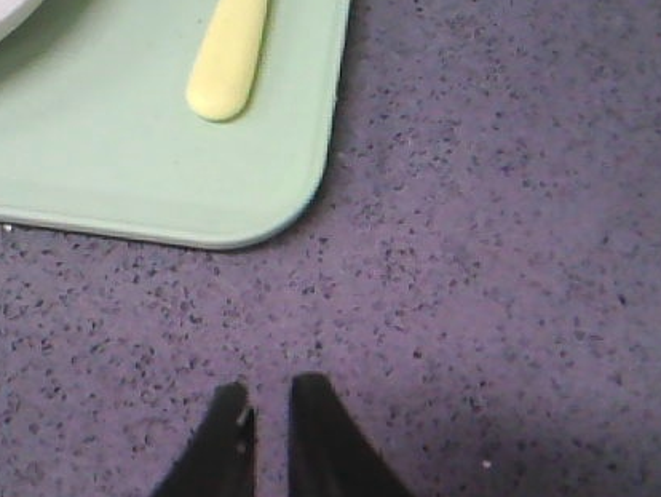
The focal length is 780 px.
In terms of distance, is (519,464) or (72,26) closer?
(519,464)

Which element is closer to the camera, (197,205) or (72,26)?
(197,205)

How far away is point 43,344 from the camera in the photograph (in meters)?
0.24

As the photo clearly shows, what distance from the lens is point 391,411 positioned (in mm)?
238

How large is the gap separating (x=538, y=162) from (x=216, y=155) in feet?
0.36

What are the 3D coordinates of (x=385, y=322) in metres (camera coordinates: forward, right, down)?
(0.249, 0.017, 0.023)

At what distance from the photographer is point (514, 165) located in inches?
10.82

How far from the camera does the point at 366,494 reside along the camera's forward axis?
0.270 feet

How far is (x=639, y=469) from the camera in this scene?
0.767ft

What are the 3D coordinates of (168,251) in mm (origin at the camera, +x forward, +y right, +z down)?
(258, -54, 1)

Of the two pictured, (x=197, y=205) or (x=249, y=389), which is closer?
(x=249, y=389)

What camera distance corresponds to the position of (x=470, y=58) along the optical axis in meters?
0.29

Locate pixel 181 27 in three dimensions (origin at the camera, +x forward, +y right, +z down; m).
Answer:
(0.295, -0.057, -0.084)

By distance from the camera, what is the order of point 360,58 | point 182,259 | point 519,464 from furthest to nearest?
point 360,58 → point 182,259 → point 519,464

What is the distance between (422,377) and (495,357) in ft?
0.08

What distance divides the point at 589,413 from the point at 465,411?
1.41 inches

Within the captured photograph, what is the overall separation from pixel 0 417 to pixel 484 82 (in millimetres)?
199

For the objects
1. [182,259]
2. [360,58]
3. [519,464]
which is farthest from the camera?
[360,58]

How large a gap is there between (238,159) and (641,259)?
0.14m

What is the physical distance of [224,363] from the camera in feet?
0.79

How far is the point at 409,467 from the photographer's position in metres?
0.23

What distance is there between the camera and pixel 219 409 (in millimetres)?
104

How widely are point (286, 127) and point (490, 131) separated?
7.2 cm
